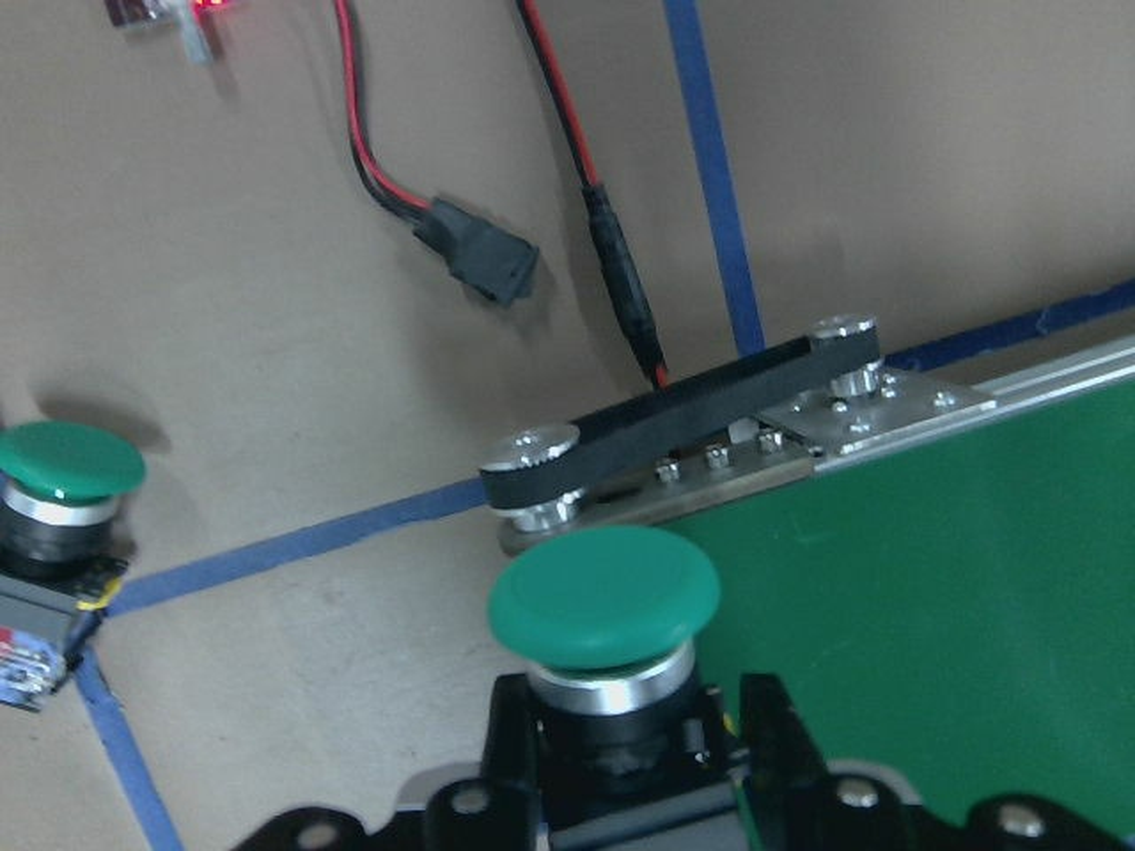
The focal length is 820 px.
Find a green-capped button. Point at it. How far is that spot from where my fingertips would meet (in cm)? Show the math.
Where the fingertips would meet: at (636, 723), depth ~ 16.0 cm
Green-capped button: at (612, 594), depth ~ 13.9 cm
Forward = object depth - fingertip depth = 13.9 - 16.0 = -2.1 cm
Right of the fingertips ~ -0.6 cm
Down from the fingertips ~ -2.9 cm
Distance = sqrt(forward**2 + right**2 + down**2) = sqrt((-2.1)**2 + (-0.6)**2 + (-2.9)**2) = 3.6 cm
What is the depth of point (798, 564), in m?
0.22
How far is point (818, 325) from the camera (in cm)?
25.3
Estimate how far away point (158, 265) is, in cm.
24.4
